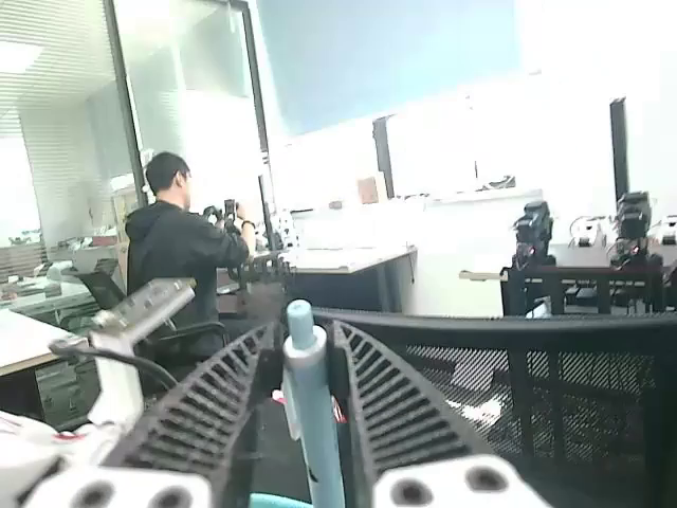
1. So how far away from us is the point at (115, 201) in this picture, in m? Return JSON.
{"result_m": 2.850}
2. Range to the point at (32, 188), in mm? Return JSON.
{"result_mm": 2601}
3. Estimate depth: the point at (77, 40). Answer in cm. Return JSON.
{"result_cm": 265.6}
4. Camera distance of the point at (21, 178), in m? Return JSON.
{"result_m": 2.573}
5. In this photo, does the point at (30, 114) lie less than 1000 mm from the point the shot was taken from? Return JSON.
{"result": false}
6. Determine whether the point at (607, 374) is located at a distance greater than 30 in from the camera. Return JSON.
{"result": false}
